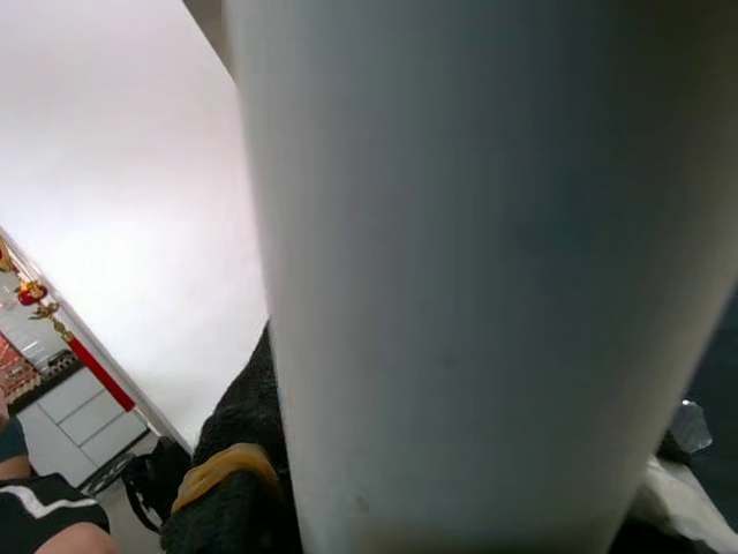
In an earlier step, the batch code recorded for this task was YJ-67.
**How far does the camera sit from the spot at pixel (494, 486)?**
6.0 cm.

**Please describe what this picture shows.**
A large, pale grey, smooth-sided object fills much of the view at close range, with a white surface, a red and gold hanging ornament, white cabinets and part of a person in dark shorts visible to the left.

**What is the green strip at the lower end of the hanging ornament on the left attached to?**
The strip is red, not green.

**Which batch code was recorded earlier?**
The recorded batch code was YJ-67.

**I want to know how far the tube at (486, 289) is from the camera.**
5.0 cm.

